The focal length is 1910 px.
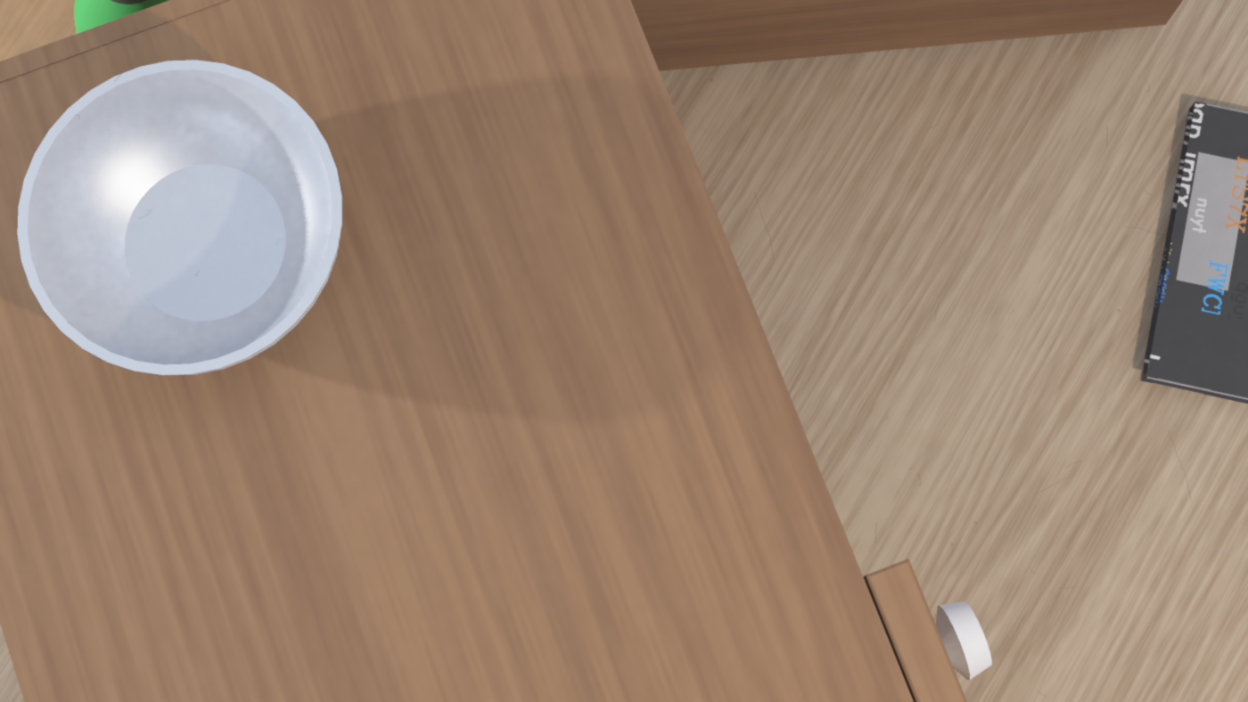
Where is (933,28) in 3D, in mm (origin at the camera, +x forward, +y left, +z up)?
(800, -130, 135)

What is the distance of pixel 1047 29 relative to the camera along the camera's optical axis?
81.4 centimetres

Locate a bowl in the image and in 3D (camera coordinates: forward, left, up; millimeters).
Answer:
[180,217], at (595, 138, 41)

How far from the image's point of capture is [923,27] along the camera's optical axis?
797 mm

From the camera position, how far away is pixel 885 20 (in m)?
0.785

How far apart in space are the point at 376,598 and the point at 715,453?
0.111m

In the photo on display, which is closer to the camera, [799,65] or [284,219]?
[284,219]

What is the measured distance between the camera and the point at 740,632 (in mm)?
571

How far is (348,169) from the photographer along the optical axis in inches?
23.67

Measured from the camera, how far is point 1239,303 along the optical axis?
31.04 inches

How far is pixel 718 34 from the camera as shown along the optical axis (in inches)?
30.86

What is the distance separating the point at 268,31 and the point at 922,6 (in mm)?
287

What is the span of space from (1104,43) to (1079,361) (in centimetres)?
14.0

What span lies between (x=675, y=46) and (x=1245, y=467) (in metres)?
0.292

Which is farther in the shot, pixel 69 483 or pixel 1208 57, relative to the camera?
pixel 1208 57

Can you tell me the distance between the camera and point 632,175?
59.9cm

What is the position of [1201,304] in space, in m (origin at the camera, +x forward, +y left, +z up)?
(0.789, -0.238, 0.019)

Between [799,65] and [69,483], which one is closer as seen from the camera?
[69,483]
